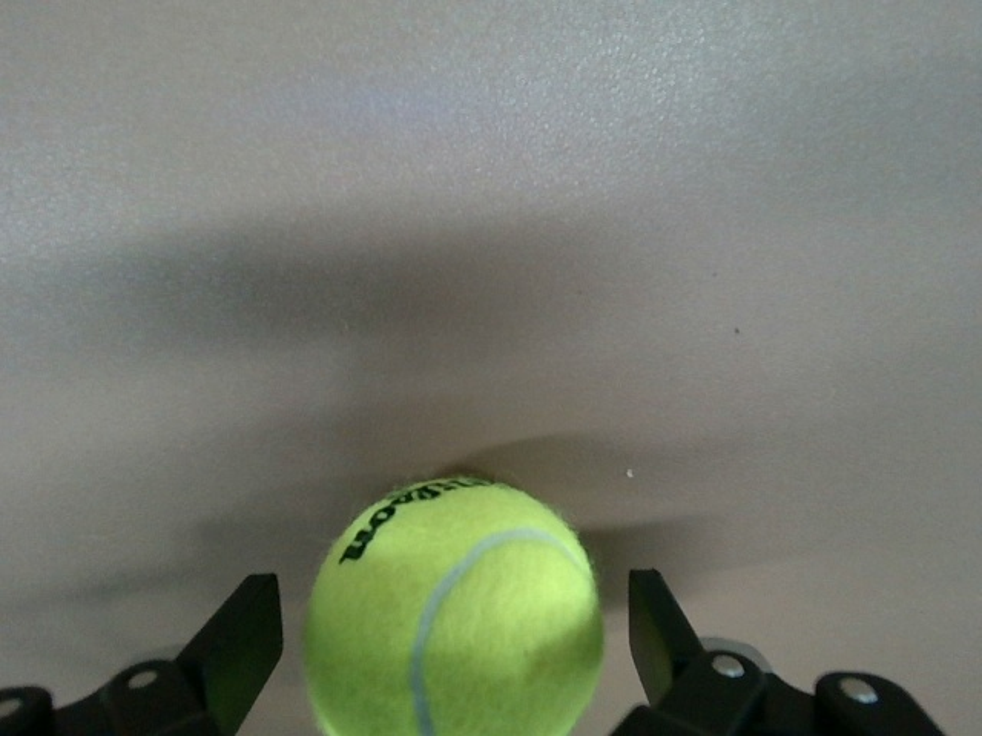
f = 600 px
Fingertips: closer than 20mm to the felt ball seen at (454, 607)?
Nope.

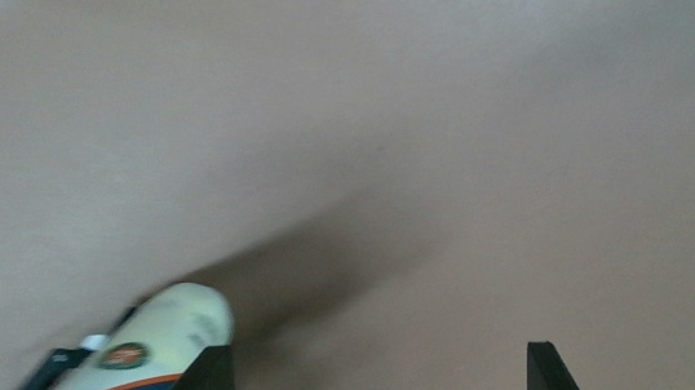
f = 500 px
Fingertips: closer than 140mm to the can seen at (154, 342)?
Nope.

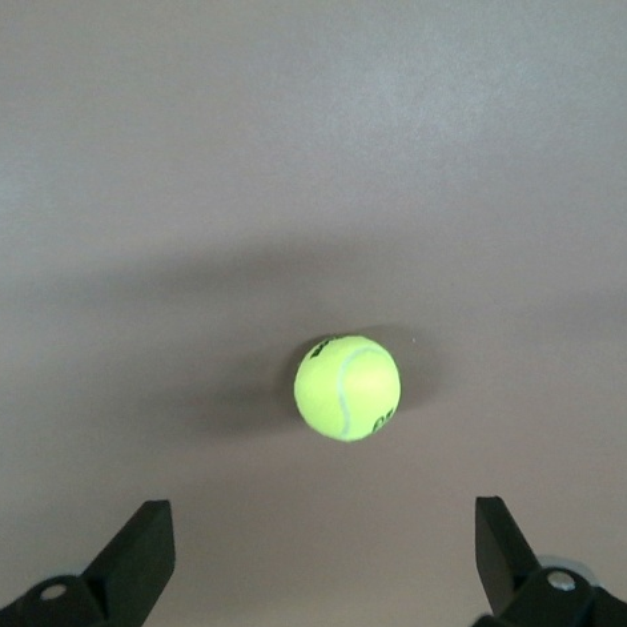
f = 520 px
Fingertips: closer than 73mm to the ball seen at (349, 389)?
Nope.

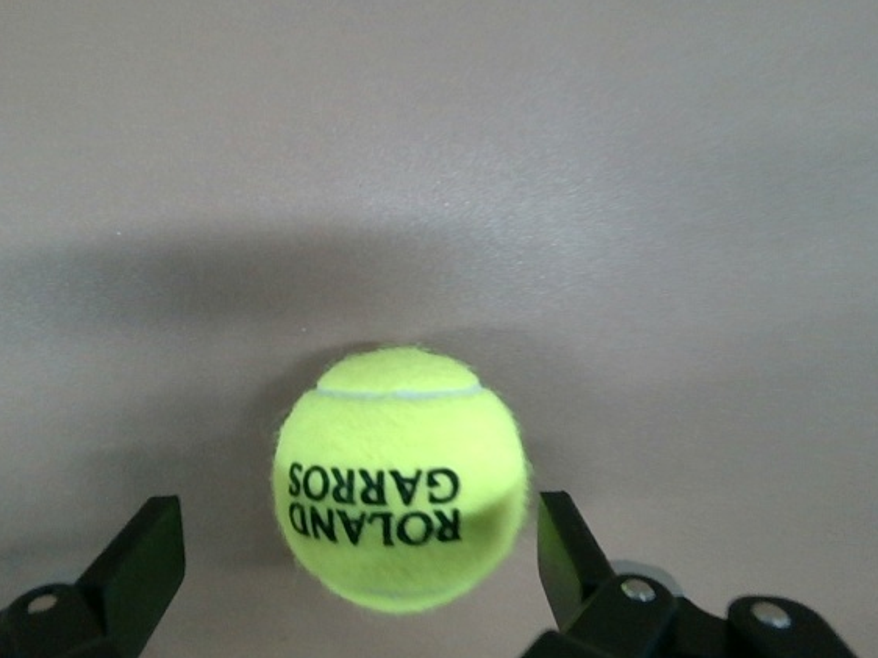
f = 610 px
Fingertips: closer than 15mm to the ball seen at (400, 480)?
Nope.

